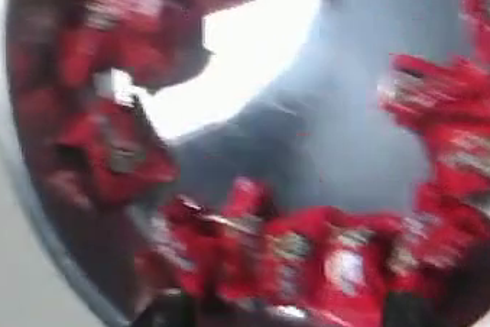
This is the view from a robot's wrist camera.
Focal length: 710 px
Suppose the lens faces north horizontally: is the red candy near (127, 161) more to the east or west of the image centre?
west

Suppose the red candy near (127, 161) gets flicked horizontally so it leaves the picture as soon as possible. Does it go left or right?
left

